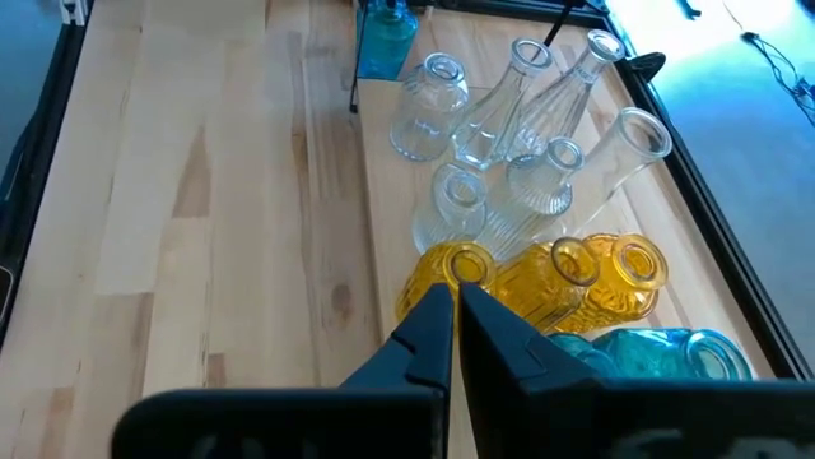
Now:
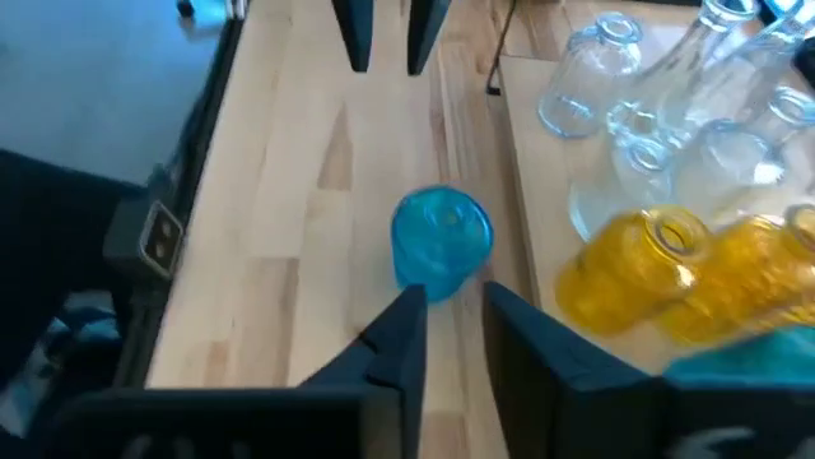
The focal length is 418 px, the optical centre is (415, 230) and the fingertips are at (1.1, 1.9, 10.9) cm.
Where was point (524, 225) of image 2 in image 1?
[371, 248]
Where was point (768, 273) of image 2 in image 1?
[545, 292]
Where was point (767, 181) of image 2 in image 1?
[555, 210]
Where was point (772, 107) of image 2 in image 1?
[549, 155]
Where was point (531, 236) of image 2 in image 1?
[377, 260]
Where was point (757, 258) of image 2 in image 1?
[537, 279]
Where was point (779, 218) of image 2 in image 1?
[550, 248]
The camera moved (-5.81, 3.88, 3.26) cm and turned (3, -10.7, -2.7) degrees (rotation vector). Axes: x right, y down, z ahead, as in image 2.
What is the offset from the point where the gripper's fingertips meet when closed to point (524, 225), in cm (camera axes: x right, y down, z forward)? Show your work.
In image 1: (371, 248)
Lens distortion: small
Corrected for the turn = (371, 248) rotated by (-3, 10.7, 2.7) degrees = (448, 270)
Parallax in x = 448 - 524 = -76 px
Pixels from centre = 448 - 415 = 33 px
Depth = (focal length * move right - pixels from centre * move ahead) / parallax = (418 * (-5.81) - 33 * 3.26) / (-76) = (-2428.58 - 107.58) / (-76) = -2536.16 / (-76) = 33.4 cm
Right of the camera = (x - centre x) * depth / focal length = (524 - 415) * 33.4 / 418 = 8.7 cm
Down from the camera = (y - centre y) * depth / focal length = (225 - 230) * 33.4 / 418 = -0.4 cm
Offset = (right, down, depth) - fingertips = (8.7, -0.4, 33.4) - (1.1, 1.9, 10.9) = (7.6, -2.3, 22.5) cm
Between the fingers? no
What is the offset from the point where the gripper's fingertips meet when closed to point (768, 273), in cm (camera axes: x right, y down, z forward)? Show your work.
In image 1: (545, 292)
Lens distortion: small
Corrected for the turn = (545, 292) rotated by (-3, 10.7, 2.7) degrees = (635, 329)
Parallax in x = 635 - 768 = -133 px
Pixels from centre = 635 - 415 = 220 px
Depth = (focal length * move right - pixels from centre * move ahead) / parallax = (418 * (-5.81) - 220 * 3.26) / (-133) = (-2428.58 - 717.2) / (-133) = -3145.78 / (-133) = 23.7 cm
Right of the camera ≈ 20.3 cm
Down from the camera ≈ 2.5 cm
Offset = (right, down, depth) - fingertips = (20.3, 2.5, 23.7) - (1.1, 1.9, 10.9) = (19.2, 0.6, 12.8) cm
Between the fingers? no
